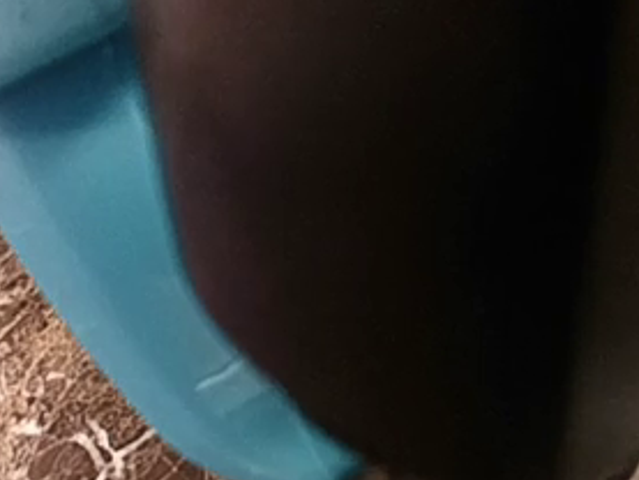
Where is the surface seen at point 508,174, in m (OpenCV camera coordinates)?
(0.010, -0.003, 0.040)

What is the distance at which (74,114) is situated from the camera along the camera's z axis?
0.052m

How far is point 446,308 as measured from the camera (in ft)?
0.145

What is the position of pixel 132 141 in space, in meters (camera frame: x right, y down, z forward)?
(-0.013, -0.007, 0.054)

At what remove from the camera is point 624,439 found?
49 millimetres

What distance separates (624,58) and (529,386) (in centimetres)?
2.0

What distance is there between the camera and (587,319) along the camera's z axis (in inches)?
1.71

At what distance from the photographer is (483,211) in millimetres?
41

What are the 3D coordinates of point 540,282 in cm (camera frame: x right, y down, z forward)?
(1.2, 0.2, 4.2)

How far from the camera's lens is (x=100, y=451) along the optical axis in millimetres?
332

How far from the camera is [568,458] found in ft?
0.158

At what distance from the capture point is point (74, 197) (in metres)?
0.055

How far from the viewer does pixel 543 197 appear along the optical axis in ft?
0.132
